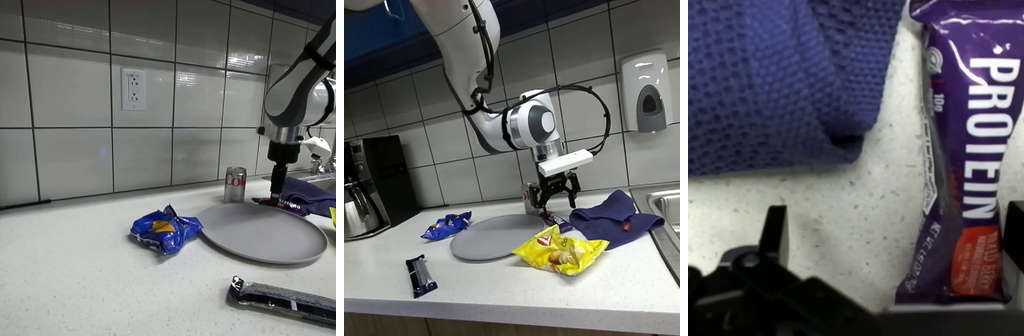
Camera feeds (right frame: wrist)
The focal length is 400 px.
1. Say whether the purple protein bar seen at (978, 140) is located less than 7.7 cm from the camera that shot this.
No
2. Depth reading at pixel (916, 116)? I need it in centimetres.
17.1 cm
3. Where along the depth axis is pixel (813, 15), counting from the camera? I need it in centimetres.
13.2 cm
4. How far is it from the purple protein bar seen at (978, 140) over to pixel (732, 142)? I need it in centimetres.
8.8 cm
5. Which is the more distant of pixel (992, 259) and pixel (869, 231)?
Pixel (869, 231)
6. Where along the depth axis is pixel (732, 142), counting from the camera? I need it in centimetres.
14.7 cm
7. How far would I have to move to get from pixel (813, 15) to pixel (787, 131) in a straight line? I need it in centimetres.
3.9 cm
